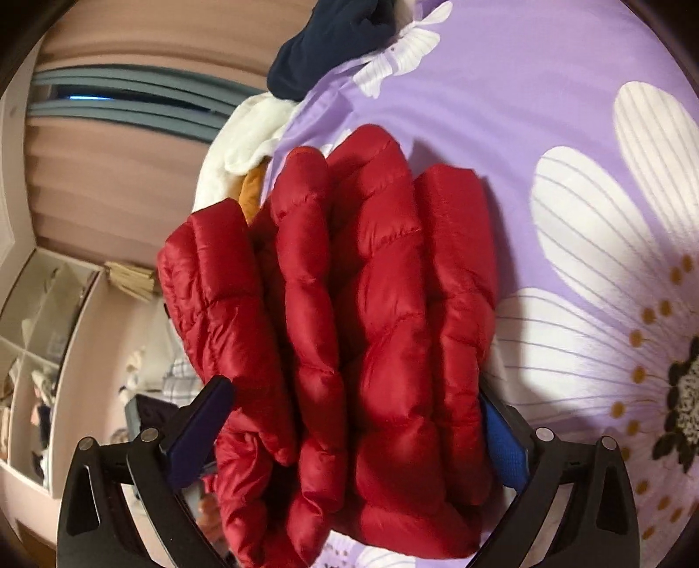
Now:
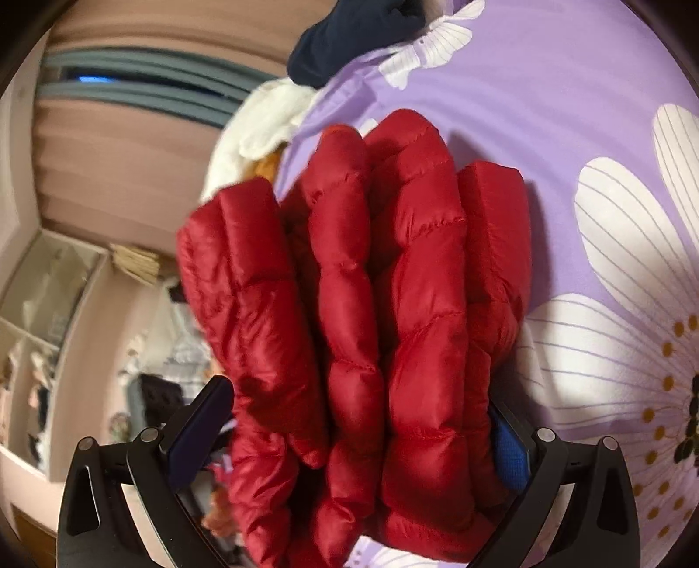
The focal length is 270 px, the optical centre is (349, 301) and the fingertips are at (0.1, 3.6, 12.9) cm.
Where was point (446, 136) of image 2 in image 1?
[409, 146]
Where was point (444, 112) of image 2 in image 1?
[411, 119]
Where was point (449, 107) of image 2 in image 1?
[418, 112]
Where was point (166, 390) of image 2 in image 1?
[161, 408]
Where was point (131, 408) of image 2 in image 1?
[130, 425]
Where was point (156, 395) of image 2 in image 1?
[152, 413]
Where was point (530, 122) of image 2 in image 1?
[488, 120]
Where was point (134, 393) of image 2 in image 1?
[132, 411]
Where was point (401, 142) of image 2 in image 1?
[364, 157]
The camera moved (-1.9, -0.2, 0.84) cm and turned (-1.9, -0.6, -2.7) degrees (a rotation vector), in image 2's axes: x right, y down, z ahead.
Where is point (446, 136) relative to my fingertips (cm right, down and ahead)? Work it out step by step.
Same point in image 1: (409, 146)
Lens distortion: too large to triangulate
Depth ≈ 18.7 cm
Right of the camera ≈ 8.3 cm
Down from the camera ≈ -13.9 cm
Offset = (right, down, depth) - fingertips = (8.3, -13.9, 18.7) - (0.1, 3.6, 12.9) = (8.2, -17.5, 5.8) cm
If I closed now, would that point be between the fingertips? no
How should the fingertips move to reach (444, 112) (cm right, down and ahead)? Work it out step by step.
Same point in image 1: (411, 119)
Lens distortion: too large to triangulate
Depth ≈ 19.5 cm
Right of the camera ≈ 8.8 cm
Down from the camera ≈ -17.5 cm
Offset = (right, down, depth) - fingertips = (8.8, -17.5, 19.5) - (0.1, 3.6, 12.9) = (8.7, -21.1, 6.6) cm
If I closed now, would that point be between the fingertips? no
